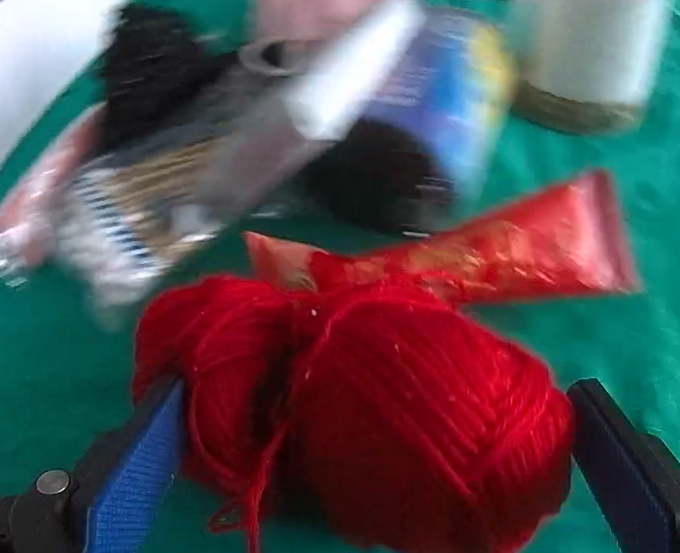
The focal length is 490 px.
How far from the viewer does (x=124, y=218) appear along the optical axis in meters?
0.18

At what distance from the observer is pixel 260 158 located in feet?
0.46

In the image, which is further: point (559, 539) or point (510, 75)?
point (510, 75)

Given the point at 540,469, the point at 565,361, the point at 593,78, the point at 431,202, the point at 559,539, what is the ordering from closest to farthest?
the point at 540,469 → the point at 559,539 → the point at 565,361 → the point at 431,202 → the point at 593,78

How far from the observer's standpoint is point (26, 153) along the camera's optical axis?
26.4 cm

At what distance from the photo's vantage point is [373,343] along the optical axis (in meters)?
0.09

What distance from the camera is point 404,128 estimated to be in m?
0.15

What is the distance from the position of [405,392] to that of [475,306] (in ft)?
0.25

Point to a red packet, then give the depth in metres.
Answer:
[502, 254], 0.139 metres

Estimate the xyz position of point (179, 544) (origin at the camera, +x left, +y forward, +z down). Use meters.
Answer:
(0.047, 0.118, 0.076)

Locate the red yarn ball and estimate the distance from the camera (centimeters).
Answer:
(384, 419), 8.7 centimeters

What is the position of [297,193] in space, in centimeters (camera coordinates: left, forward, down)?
(1.6, 18.3, -3.1)

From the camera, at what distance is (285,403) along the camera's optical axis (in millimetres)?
103

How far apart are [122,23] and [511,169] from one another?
0.19 metres

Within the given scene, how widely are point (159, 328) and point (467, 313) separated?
96mm

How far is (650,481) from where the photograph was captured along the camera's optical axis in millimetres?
66

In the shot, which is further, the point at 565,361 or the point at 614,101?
the point at 614,101

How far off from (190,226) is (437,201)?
9.1 cm

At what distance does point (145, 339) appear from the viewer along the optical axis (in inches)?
4.64
